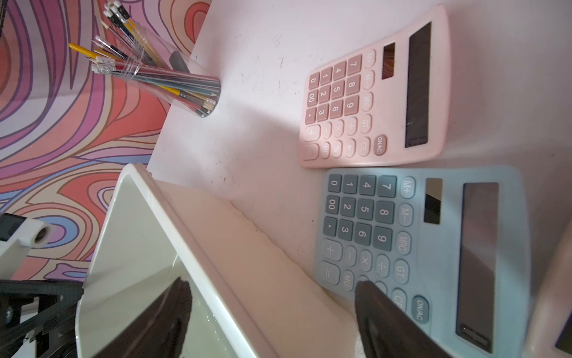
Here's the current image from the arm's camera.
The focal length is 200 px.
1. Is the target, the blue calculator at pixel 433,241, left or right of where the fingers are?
right
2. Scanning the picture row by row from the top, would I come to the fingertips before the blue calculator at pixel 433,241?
no
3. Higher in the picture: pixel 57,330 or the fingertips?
the fingertips
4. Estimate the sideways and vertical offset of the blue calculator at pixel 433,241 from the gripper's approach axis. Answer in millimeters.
122 millimeters right, 23 millimeters down
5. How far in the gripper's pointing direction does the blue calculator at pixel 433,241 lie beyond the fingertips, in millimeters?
approximately 58 millimeters
